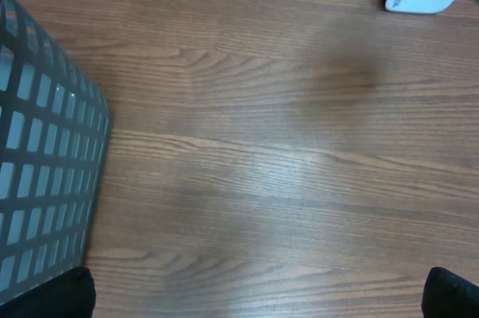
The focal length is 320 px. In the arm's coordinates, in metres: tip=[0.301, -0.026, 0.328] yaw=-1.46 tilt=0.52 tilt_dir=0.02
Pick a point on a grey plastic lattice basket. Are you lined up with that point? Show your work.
Grey plastic lattice basket: pixel (27, 123)
Going straight down, the gripper lands at: (238, 214)
Offset right in the picture ≈ -0.160 m
Offset up in the picture ≈ 0.077 m
Picture right, in the arm's axes = (cos(yaw), sin(yaw)) = (cos(-1.46), sin(-1.46)) = (0.111, -0.994)
Picture up, in the arm's axes = (-sin(yaw), cos(yaw)) = (0.994, 0.111)
Move = offset right × picture right + offset up × picture up = -0.160 × (0.111, -0.994) + 0.077 × (0.994, 0.111) = (0.059, 0.168) m
New position = tip + move = (0.301, -0.026) + (0.059, 0.168) = (0.360, 0.142) m
Distance to move = √(0.059² + 0.168²) = 0.178 m
Lined up (within 0.02 m)? 0.178 ≥ 0.02, so no
